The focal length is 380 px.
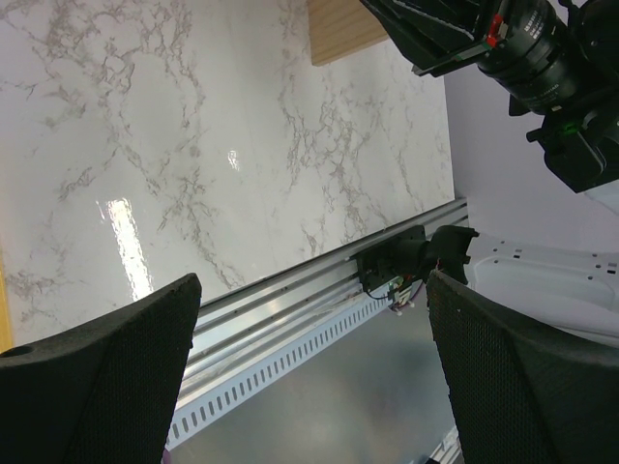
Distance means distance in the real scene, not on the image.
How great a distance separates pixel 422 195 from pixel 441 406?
1.525ft

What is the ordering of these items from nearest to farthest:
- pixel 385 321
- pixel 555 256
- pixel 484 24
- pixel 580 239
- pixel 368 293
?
pixel 484 24
pixel 555 256
pixel 368 293
pixel 385 321
pixel 580 239

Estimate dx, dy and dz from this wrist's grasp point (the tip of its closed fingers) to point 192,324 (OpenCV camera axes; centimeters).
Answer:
(-4.5, 1.6, -0.6)

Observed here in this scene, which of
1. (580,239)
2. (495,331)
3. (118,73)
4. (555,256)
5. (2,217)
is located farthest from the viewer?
(580,239)

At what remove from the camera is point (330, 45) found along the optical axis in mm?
505

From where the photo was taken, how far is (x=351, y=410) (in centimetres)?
61.6

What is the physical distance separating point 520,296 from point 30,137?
89.1 cm

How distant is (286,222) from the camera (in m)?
0.513

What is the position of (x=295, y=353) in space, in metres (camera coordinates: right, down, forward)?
(-0.027, 0.167, 0.527)

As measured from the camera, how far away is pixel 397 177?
68.6 cm

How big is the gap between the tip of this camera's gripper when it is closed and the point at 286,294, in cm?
37.4

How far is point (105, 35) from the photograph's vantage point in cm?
35.2

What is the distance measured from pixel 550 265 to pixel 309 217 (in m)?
0.322

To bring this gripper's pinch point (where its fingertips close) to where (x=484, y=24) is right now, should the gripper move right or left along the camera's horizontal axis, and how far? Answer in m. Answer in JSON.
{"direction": "right", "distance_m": 0.106}

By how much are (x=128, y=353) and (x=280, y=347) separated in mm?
431

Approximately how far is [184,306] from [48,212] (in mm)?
272

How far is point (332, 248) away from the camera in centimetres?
57.4

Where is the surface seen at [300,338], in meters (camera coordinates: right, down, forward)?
(-0.021, 0.148, 0.532)

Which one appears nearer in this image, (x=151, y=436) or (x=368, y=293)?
(x=151, y=436)

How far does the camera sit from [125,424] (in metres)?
0.092

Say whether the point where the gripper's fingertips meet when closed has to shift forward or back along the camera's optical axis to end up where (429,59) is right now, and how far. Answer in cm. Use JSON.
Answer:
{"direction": "forward", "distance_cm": 11.6}

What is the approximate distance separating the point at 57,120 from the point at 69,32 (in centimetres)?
8.0

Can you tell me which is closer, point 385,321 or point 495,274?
point 495,274

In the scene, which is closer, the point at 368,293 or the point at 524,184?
the point at 368,293

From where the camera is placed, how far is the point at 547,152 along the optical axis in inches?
12.62

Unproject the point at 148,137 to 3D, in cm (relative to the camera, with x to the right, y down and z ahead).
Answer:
(-17.0, -9.7, 38.3)

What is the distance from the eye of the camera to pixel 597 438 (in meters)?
0.061
